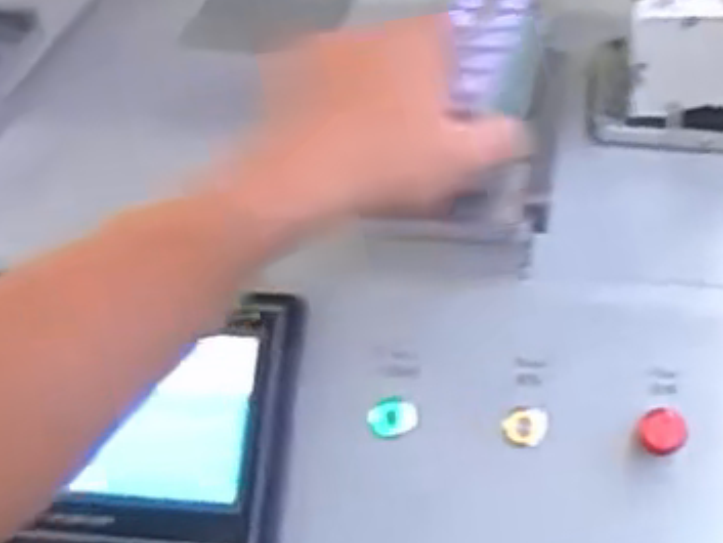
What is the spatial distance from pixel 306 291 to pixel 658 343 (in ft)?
0.623

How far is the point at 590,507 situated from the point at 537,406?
6.0 centimetres

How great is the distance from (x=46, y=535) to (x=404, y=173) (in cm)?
26.8

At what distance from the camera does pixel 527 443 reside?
641 millimetres

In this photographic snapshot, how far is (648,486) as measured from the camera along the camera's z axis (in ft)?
2.023

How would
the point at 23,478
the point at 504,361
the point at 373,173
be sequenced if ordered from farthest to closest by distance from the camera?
the point at 504,361 → the point at 373,173 → the point at 23,478

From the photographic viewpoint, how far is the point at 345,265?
68.3 centimetres

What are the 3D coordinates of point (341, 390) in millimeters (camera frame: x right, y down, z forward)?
(-10, 63, 666)

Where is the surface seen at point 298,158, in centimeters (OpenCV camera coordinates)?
(-2.8, -5.2, 59.8)

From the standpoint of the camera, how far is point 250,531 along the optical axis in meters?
0.647

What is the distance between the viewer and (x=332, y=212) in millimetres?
594

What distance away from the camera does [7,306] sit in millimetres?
553

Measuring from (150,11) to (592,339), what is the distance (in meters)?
0.522

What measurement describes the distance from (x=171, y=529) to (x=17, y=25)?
405 mm

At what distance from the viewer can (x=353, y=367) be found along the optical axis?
2.194ft

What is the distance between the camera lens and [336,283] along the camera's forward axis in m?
0.681

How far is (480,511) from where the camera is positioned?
0.636m

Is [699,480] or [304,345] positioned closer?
[699,480]

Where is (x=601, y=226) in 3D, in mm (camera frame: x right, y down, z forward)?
(156, -30, 805)

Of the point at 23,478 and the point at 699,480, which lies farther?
the point at 699,480

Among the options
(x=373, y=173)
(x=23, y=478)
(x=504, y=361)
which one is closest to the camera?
(x=23, y=478)

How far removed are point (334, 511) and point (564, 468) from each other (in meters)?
0.122

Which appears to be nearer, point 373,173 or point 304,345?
point 373,173
